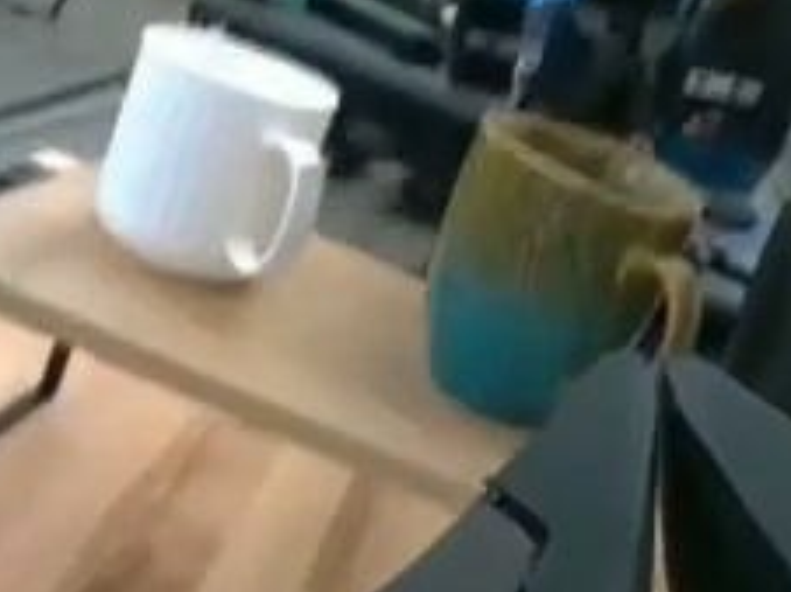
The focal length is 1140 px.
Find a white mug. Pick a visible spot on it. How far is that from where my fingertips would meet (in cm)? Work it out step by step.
Where the fingertips would meet: pixel (657, 401), depth ≈ 11.0 cm
White mug: pixel (211, 173), depth ≈ 47.0 cm
Ahead = object depth - fingertip depth = 47.0 - 11.0 = 36.0 cm
Right of the fingertips ≈ -15.1 cm
Down from the fingertips ≈ -3.1 cm
Total distance = √(ahead² + right² + down²) = √(36.0² + (-15.1)² + (-3.1)²) = 39.2 cm
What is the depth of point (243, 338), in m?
0.47
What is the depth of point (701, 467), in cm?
8.4
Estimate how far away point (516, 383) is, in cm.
47.4
